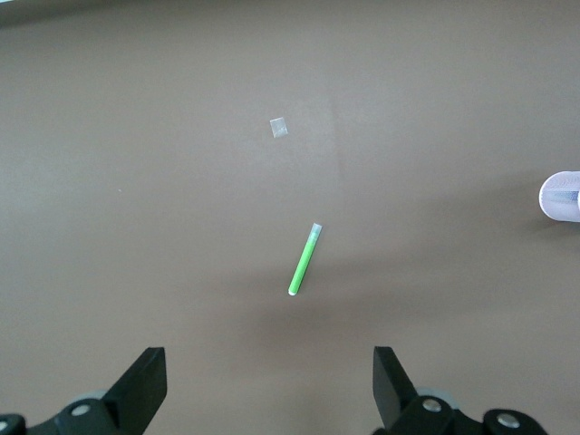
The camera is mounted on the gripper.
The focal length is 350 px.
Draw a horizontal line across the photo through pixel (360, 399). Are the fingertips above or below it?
Above

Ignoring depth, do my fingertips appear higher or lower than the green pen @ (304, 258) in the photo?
Lower

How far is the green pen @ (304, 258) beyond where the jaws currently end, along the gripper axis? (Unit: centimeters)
44.3cm

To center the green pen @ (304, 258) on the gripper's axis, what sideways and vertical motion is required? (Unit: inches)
Right: 1.2in, down: 1.6in

